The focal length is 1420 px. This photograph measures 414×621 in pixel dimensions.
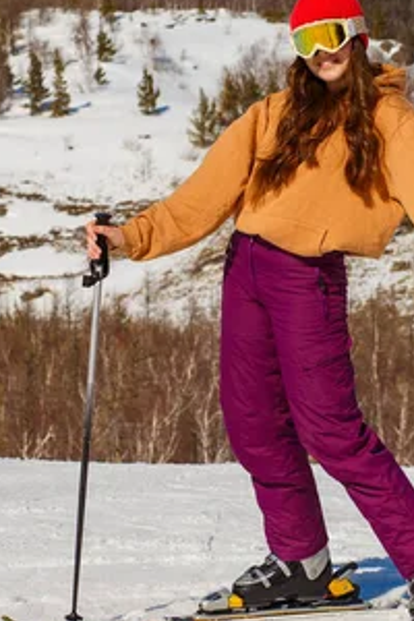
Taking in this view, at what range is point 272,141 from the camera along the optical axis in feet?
14.5

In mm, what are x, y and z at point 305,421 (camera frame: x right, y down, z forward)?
(301, 337, 4381)

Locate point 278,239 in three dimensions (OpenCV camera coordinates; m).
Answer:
(0.22, -0.22, 4.32)

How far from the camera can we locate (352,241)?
14.1 ft

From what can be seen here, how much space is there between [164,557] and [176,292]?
65442 millimetres

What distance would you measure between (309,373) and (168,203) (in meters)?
0.71

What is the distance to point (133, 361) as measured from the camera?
5099 centimetres

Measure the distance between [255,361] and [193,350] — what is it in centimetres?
4409

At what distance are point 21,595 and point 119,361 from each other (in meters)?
43.9

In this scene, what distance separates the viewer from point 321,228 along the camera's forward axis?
14.1 ft

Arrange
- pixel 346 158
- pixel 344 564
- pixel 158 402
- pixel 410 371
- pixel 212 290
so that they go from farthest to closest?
1. pixel 212 290
2. pixel 410 371
3. pixel 158 402
4. pixel 344 564
5. pixel 346 158

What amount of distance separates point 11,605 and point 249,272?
133cm

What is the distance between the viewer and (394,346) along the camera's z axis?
51689 mm

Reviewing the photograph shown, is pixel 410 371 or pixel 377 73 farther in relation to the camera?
pixel 410 371

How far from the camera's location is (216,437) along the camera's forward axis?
41.9 metres

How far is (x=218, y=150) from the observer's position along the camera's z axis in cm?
451

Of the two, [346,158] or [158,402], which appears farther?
[158,402]

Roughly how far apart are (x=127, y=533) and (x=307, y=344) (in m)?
1.88

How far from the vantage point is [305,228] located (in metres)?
4.29

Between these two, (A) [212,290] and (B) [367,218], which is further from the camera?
(A) [212,290]

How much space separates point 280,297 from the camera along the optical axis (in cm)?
434

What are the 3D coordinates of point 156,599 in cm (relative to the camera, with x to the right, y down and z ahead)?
(-17, 96, 489)

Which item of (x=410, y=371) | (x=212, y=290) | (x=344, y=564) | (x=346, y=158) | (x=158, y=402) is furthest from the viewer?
(x=212, y=290)
